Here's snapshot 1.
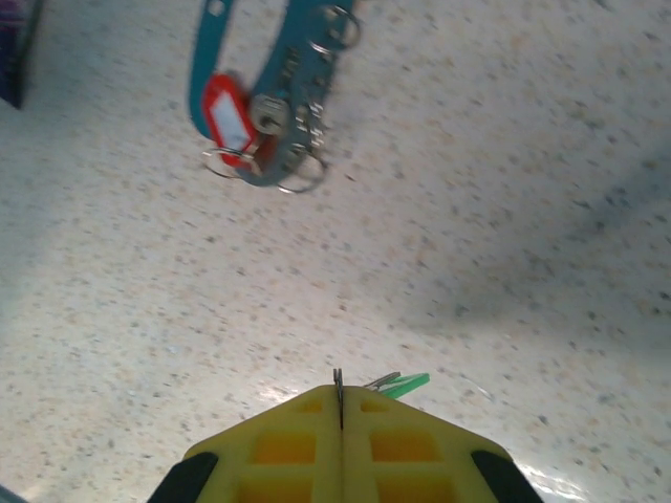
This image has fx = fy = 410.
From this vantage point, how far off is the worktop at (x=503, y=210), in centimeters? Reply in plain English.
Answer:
It's about 14.8 cm away.
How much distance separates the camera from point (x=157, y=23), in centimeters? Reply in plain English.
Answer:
It's 21.7 cm away.
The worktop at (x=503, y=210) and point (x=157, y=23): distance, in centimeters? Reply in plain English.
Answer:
20.1 cm
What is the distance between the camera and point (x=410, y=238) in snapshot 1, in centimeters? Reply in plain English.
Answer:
Maybe 16.2 cm.
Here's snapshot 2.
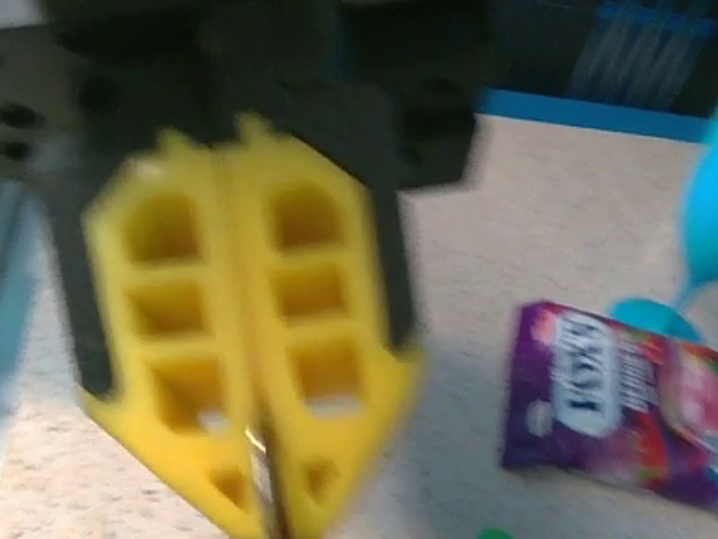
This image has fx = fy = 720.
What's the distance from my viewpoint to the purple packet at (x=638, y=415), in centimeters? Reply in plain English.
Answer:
It's roughly 39.5 cm from the lens.
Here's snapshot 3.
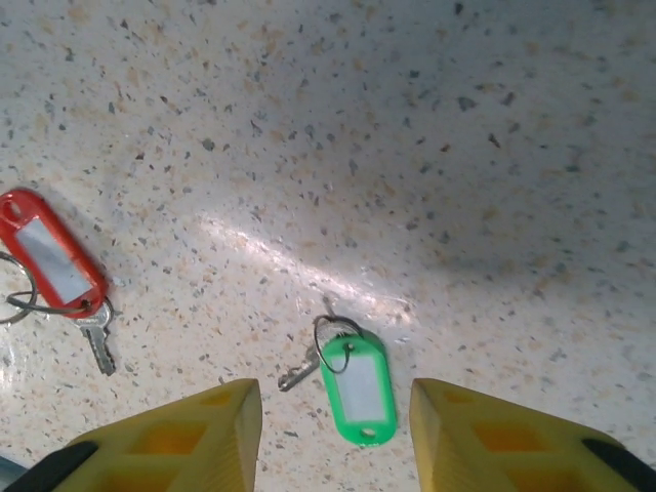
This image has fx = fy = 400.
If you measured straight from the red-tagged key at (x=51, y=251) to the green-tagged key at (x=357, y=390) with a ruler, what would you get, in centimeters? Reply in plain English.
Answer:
roughly 11.8 cm
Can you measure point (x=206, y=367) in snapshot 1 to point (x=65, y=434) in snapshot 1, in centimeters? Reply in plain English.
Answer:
They're about 12.3 cm apart.
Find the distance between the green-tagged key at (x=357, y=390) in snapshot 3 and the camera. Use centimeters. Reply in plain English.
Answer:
13.8 cm or so.
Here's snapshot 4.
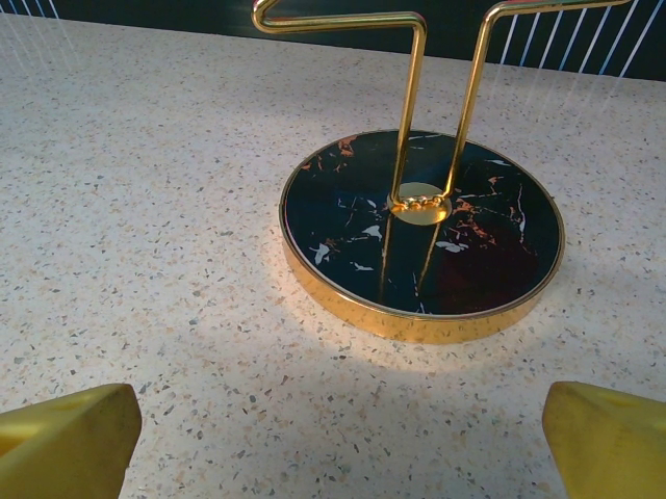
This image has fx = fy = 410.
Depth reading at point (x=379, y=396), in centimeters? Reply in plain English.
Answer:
Around 17.5 cm.
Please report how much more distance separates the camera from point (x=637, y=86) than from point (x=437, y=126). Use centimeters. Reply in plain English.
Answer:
by 5.0 cm
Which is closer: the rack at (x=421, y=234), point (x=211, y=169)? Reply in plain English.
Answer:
The rack at (x=421, y=234) is nearer the lens.
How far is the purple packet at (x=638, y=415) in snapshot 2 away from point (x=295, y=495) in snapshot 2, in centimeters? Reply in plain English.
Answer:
Just about 34.0 cm.
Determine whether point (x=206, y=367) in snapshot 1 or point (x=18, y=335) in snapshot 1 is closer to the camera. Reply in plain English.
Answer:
The nearer one is point (x=206, y=367) in snapshot 1.
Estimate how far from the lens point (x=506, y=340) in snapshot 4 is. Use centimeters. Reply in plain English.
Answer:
About 19.4 cm from the camera.
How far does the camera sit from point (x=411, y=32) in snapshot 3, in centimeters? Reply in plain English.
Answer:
Maybe 9.6 cm.
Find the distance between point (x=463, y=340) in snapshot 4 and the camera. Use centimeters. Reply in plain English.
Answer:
Roughly 19.0 cm.
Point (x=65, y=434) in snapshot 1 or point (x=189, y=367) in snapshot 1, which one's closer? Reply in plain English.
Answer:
Point (x=189, y=367) in snapshot 1 is closer.
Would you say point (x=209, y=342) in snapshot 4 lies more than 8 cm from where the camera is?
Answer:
yes
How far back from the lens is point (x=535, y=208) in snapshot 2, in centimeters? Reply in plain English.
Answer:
59.2 cm, roughly.
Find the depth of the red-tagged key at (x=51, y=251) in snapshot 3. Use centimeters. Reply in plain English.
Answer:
14.0 cm or so.
